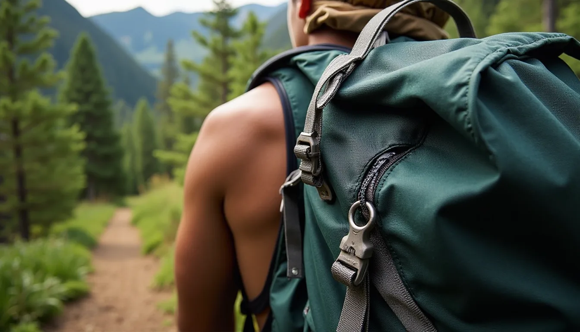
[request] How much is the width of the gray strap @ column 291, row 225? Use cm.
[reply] It's about 2.1cm across.
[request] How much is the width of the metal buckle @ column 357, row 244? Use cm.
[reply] It's about 3.0cm across.
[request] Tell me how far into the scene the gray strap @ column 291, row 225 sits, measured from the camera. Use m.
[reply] 0.608m.
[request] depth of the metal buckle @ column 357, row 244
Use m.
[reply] 0.481m.
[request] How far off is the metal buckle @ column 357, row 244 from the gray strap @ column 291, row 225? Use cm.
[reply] That's roughly 14.1cm.
